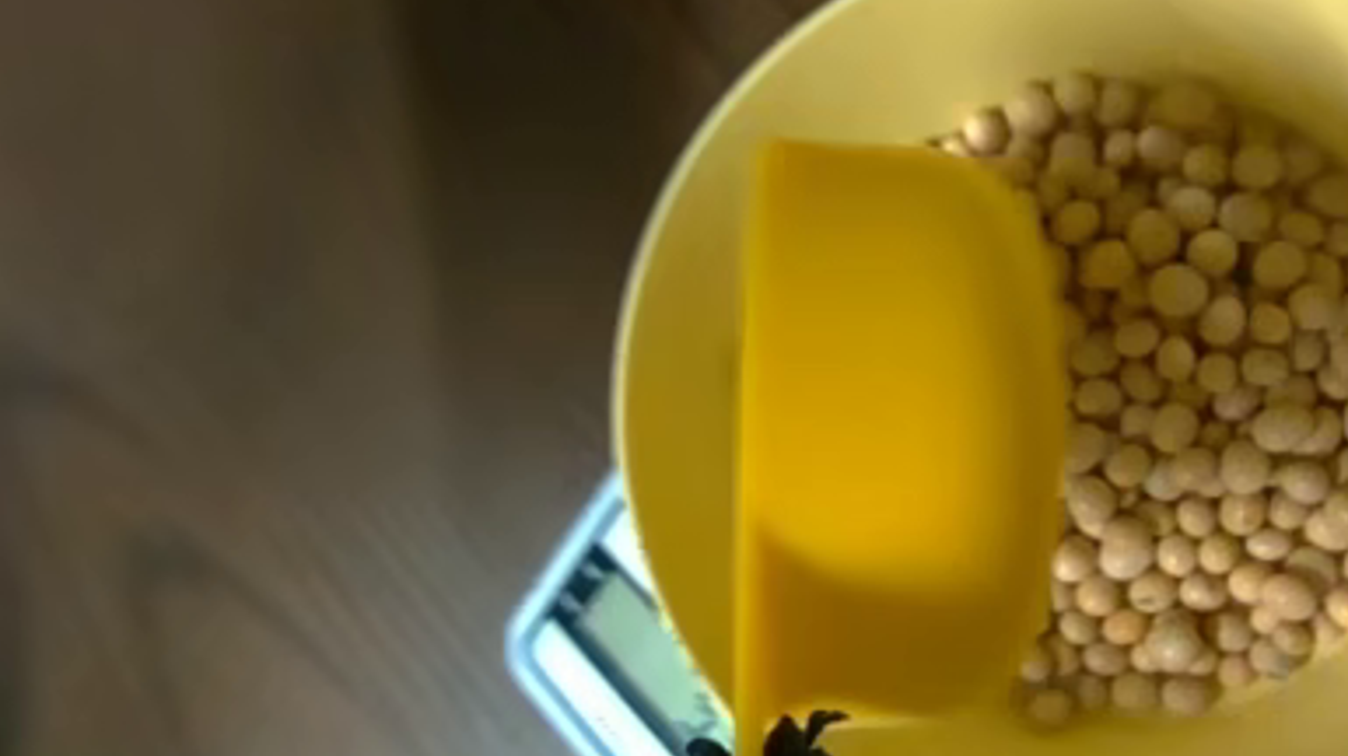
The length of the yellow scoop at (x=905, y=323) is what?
Around 5.4 centimetres
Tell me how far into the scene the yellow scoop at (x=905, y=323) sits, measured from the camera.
Around 10.2 centimetres
